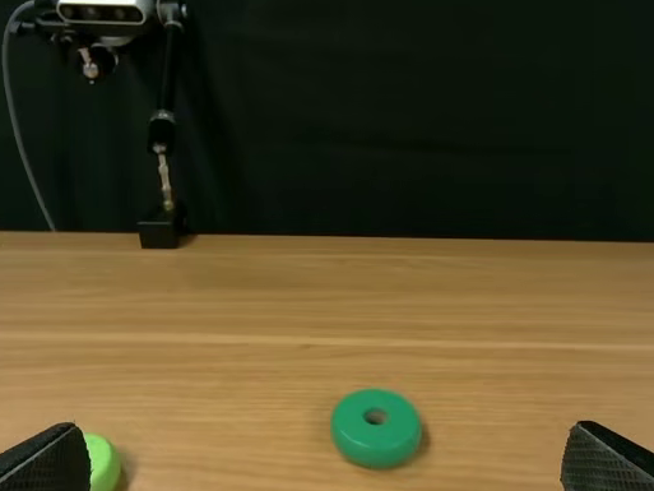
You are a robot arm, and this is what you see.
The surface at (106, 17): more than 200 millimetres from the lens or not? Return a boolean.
True
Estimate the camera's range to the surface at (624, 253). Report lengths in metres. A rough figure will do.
0.60 metres or so.
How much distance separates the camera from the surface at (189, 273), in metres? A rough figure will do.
Its depth is about 0.54 metres.
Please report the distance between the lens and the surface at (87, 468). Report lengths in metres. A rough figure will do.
I'd estimate 0.09 metres.
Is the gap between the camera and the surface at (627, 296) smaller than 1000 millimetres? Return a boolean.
True
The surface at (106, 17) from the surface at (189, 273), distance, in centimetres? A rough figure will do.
Roughly 26 centimetres.
